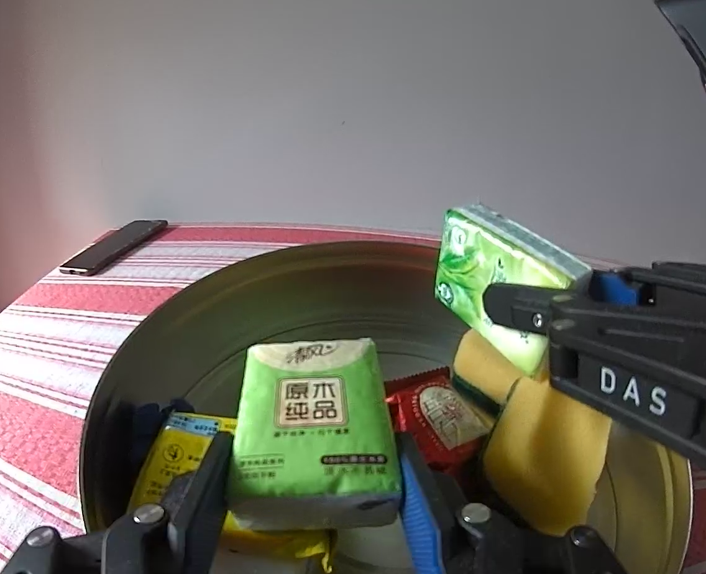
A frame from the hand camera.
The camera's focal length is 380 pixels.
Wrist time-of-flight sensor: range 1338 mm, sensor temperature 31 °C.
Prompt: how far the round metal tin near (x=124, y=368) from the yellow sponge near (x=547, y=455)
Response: About 17.2cm, straight-line.

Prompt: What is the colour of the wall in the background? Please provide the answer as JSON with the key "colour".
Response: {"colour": "grey"}

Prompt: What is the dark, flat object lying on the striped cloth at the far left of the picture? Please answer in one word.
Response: Phone

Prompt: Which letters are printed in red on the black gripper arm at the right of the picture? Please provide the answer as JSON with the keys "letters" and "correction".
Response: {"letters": "DAS", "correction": "The letters are printed in white, not red."}

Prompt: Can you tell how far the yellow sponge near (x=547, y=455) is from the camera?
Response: Close to 12.0cm.

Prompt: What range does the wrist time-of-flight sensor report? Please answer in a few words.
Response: 1338 mm

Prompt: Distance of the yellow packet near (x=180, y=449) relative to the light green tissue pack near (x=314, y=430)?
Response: ~5.0cm

